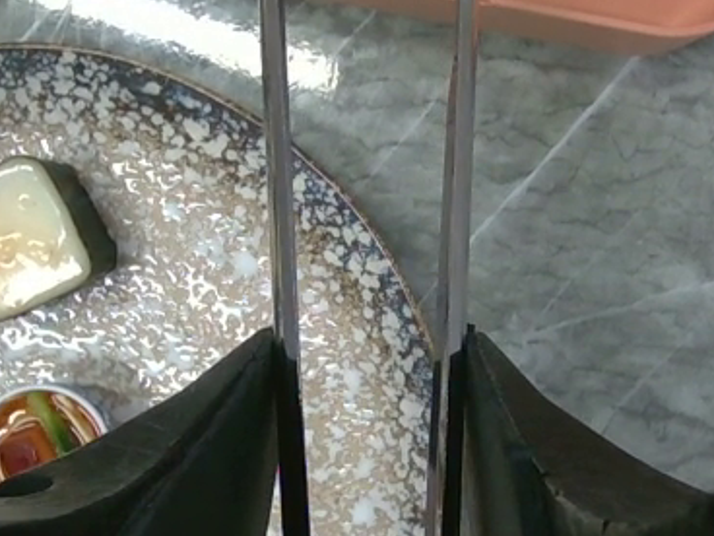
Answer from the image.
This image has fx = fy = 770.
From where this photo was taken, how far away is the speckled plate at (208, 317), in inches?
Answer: 9.9 in
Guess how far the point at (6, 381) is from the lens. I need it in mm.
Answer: 259 mm
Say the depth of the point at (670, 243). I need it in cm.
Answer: 24.8 cm
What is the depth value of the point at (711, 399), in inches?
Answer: 9.9 in
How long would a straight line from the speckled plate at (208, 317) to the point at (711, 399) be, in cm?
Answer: 17.0 cm
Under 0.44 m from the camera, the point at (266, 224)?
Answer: yes
